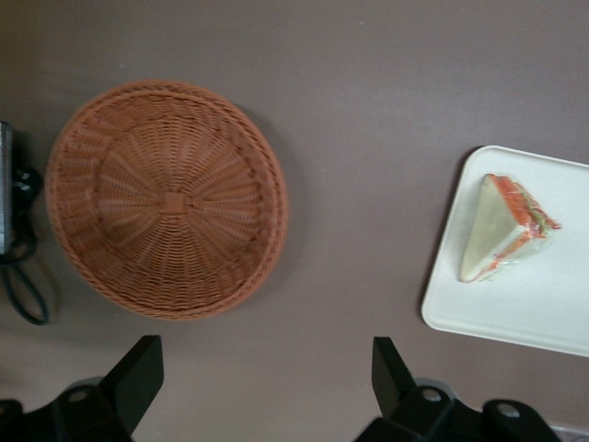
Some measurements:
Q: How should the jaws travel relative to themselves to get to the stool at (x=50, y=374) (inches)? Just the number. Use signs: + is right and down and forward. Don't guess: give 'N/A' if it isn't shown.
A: N/A
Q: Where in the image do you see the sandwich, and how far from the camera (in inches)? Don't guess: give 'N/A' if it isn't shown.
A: (x=508, y=229), 15.9in
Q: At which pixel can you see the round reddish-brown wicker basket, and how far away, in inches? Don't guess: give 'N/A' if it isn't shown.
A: (x=166, y=198), 18.4in
